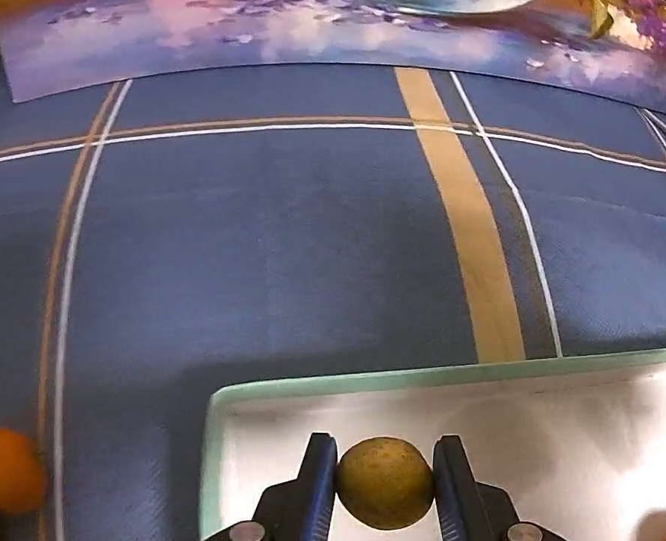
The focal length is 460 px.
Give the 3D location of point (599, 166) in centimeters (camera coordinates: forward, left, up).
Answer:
(27.9, -18.5, 7.9)

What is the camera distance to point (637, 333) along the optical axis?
0.21 metres

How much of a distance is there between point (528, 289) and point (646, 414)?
0.306 feet

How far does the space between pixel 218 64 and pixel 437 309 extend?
226 mm

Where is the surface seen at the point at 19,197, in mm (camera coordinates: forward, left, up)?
(223, 186, 49)

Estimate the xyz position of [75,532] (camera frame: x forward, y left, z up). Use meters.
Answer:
(0.143, 0.110, -0.102)

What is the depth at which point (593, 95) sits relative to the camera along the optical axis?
33.4 cm

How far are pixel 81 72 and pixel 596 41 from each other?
1.280 ft

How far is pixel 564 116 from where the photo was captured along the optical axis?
0.31 meters

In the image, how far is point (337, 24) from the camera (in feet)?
0.93

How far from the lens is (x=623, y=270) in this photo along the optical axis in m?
0.23

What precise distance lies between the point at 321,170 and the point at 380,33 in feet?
0.42

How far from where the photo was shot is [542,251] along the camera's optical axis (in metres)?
0.23

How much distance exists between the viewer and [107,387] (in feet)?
0.58

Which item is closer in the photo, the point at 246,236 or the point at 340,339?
the point at 340,339

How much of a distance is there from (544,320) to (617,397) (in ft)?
0.18

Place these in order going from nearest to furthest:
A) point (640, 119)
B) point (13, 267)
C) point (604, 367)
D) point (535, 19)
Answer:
point (604, 367) < point (13, 267) < point (535, 19) < point (640, 119)

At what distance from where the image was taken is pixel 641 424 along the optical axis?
0.601 ft

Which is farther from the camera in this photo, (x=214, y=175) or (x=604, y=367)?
(x=214, y=175)

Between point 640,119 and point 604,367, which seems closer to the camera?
point 604,367

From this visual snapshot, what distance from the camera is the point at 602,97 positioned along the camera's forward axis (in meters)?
0.33

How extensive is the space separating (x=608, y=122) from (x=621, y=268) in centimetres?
16.1

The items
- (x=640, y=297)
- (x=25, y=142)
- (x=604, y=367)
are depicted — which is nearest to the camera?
(x=604, y=367)
